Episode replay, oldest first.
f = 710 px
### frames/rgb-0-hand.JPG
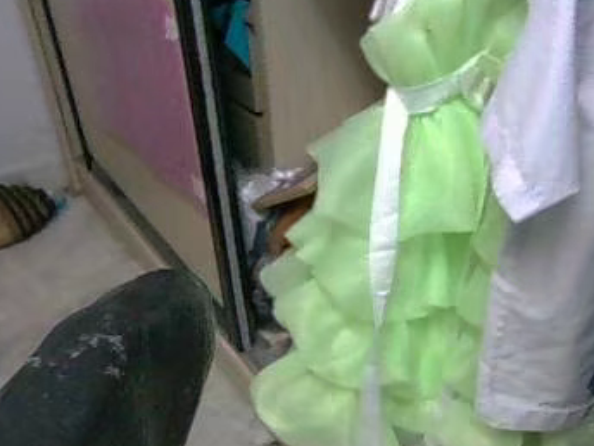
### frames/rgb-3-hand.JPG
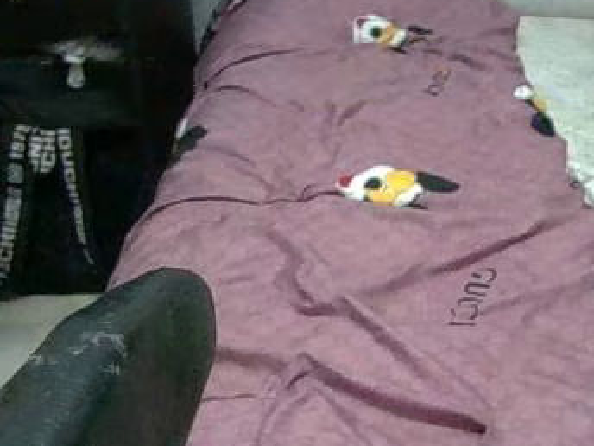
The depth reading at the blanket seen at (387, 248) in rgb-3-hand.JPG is 0.65 m.
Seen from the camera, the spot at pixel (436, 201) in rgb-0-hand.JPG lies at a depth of 0.67 m.
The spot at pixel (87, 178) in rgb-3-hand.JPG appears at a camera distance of 1.10 m.
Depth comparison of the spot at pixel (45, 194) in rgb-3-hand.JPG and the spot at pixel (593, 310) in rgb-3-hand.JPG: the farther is the spot at pixel (45, 194) in rgb-3-hand.JPG.
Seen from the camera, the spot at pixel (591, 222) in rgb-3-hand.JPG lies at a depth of 0.67 m.
